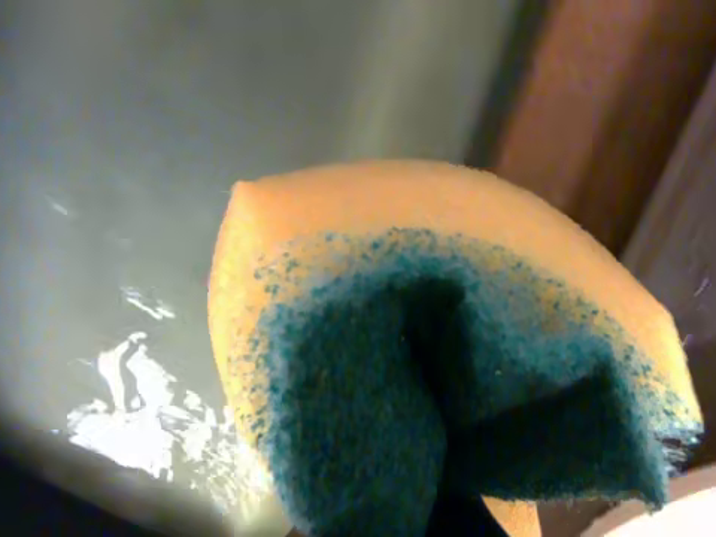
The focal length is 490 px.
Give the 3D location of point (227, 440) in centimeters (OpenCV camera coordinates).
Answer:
(-4.7, 6.3, 18.1)

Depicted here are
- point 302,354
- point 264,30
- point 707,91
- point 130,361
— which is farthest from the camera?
point 130,361

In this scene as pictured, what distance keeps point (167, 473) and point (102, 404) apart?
0.119 feet

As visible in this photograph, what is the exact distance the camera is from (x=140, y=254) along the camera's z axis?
172 mm

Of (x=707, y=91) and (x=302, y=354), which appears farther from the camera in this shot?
(x=707, y=91)

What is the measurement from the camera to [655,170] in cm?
12.1

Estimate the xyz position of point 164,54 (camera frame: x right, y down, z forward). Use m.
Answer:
(-0.058, -0.065, 0.152)

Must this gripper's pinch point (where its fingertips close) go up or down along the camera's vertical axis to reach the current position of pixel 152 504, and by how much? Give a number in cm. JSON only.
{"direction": "down", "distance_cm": 6.0}

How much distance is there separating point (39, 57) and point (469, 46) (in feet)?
0.451

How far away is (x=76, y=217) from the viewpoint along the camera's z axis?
17.6 centimetres

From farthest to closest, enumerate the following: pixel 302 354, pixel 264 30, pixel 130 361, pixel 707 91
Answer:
pixel 130 361, pixel 264 30, pixel 707 91, pixel 302 354

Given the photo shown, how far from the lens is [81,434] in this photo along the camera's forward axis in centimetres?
20.0

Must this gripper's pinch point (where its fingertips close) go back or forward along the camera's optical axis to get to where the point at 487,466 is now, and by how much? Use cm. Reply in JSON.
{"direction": "back", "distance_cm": 3.3}

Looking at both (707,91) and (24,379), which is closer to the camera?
(707,91)

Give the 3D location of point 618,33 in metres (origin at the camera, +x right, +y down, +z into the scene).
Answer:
(0.066, -0.060, 0.116)

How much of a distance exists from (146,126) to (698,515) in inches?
7.90

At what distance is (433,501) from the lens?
0.061 meters

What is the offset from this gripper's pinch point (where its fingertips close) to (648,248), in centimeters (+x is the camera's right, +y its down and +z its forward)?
(7.2, -3.9, 3.1)

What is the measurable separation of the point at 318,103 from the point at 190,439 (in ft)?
0.425

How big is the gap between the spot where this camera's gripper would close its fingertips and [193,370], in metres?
0.106

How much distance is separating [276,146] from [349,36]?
1.50 inches

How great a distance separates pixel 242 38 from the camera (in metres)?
0.145

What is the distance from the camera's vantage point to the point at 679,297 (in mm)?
126

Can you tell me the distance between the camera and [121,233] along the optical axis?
0.565 feet

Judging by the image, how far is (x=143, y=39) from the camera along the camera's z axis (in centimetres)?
15.3

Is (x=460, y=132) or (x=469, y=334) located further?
(x=460, y=132)

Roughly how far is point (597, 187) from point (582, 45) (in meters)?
0.037
